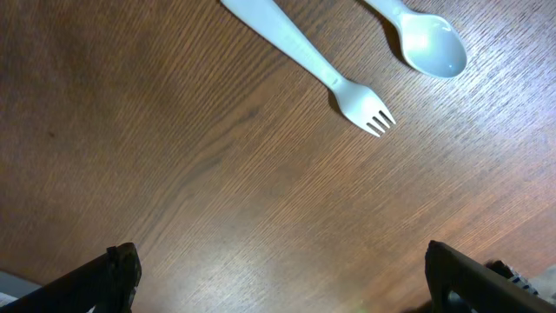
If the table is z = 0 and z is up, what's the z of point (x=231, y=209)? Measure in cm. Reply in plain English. Its height is 0.0 centimetres.
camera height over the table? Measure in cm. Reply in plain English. It's 20.4 centimetres up.
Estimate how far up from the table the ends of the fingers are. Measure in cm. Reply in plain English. The tips are 13.7 centimetres up.
